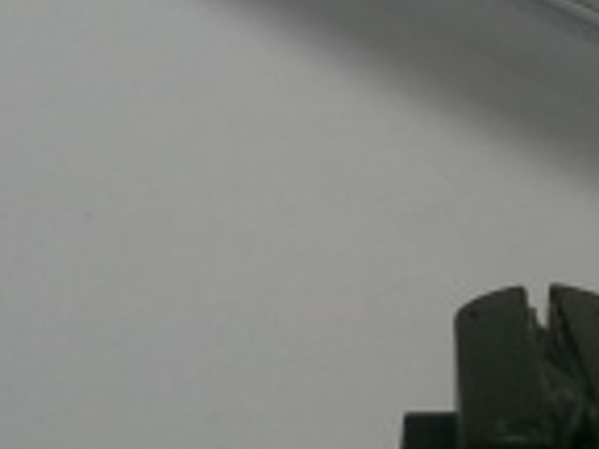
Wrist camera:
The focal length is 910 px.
in the picture how much farther away the surface at (393, 22) is than the surface at (517, 272)
(in millimeters) Roughly is fine.
49
Estimate how far from the lens the surface at (81, 351) is. (in millimeters) Roughly is fine.
219
distance from the surface at (118, 284) to the surface at (517, 272), in millimeters? Roughly is fine.
95
Which lies at a shorter distance from the camera: the surface at (118, 284) or the surface at (268, 446)?
surface at (268, 446)
